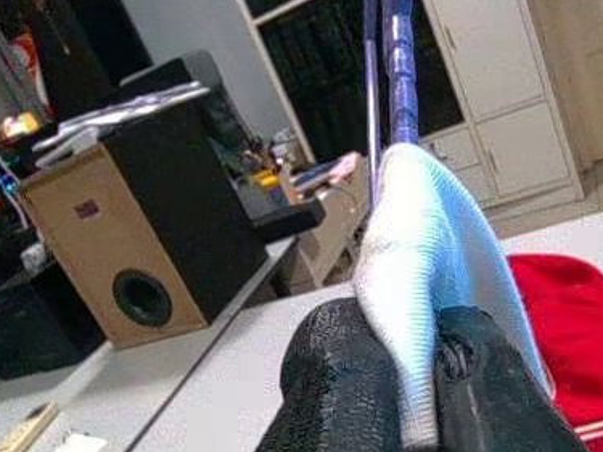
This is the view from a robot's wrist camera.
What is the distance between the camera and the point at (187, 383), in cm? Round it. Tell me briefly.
Measured from the camera, the point at (187, 383) is 90 cm away.
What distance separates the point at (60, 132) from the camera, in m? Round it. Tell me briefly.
The estimated depth of the point at (60, 132) from the camera is 1.10 m.
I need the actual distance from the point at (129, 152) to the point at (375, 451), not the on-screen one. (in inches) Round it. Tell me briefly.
The real-world distance between the point at (129, 152) and the point at (375, 451) is approximately 39 in.
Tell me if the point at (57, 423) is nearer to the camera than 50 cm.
no
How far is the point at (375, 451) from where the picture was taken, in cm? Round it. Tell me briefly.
The camera is separated from the point at (375, 451) by 6 cm.
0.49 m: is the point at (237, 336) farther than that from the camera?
yes
